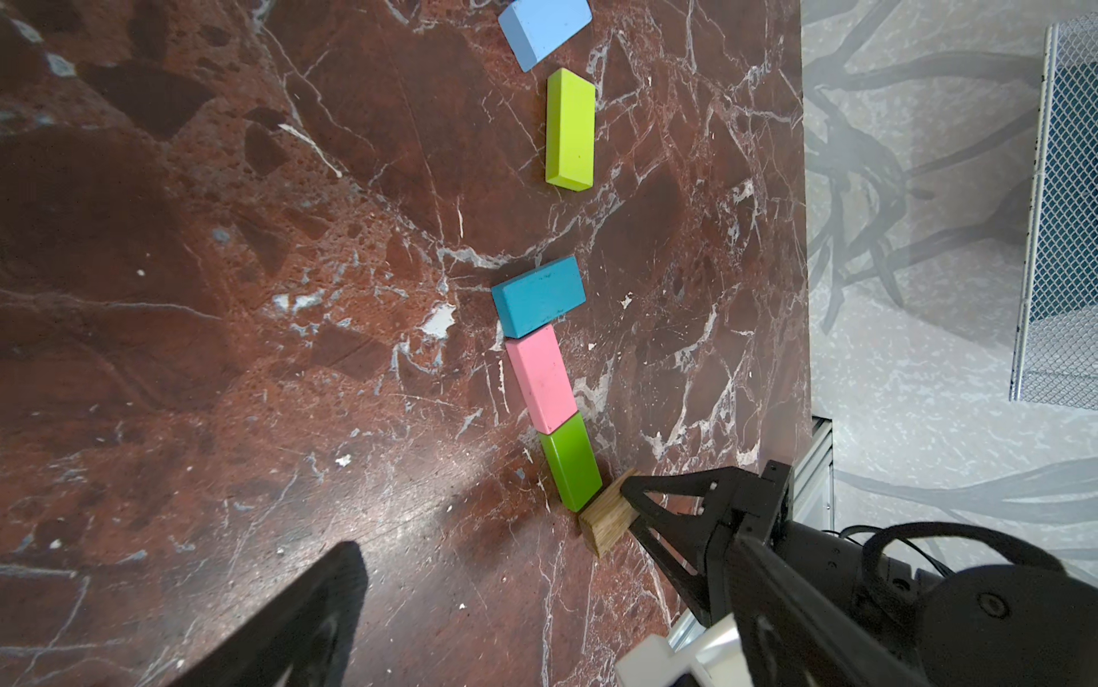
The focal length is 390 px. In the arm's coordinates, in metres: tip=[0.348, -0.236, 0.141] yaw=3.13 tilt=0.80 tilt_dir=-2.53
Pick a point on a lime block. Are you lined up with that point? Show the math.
Lime block: at (570, 129)
Where the gripper would land, going straight down: (383, 441)
Error right in the image ≈ 0.109 m
Error up in the image ≈ 0.169 m
Image right, in the arm's axes = (cos(yaw), sin(yaw)) = (cos(3.13), sin(3.13)) = (-1.000, 0.012)
Image up, in the arm's axes = (-sin(yaw), cos(yaw)) = (-0.012, -1.000)
Move = error right × image right + error up × image up = 0.109 × (-1.000, 0.012) + 0.169 × (-0.012, -1.000) = (-0.111, -0.168) m
New position = tip + move = (0.348, -0.236) + (-0.111, -0.168) = (0.237, -0.404) m
Distance to move = √((-0.111)² + (-0.168)²) = 0.201 m
Lined up (within 0.02 m)? 0.201 ≥ 0.02, so no
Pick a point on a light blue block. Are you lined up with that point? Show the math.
Light blue block: at (543, 31)
Where the gripper would land, going straight down: (383, 441)
Error right in the image ≈ 0.087 m
Error up in the image ≈ 0.214 m
Image right, in the arm's axes = (cos(yaw), sin(yaw)) = (cos(3.13), sin(3.13)) = (-1.000, 0.012)
Image up, in the arm's axes = (-sin(yaw), cos(yaw)) = (-0.012, -1.000)
Move = error right × image right + error up × image up = 0.087 × (-1.000, 0.012) + 0.214 × (-0.012, -1.000) = (-0.090, -0.213) m
New position = tip + move = (0.348, -0.236) + (-0.090, -0.213) = (0.258, -0.449) m
Distance to move = √((-0.090)² + (-0.213)²) = 0.231 m
Lined up (within 0.02 m)? 0.231 ≥ 0.02, so no
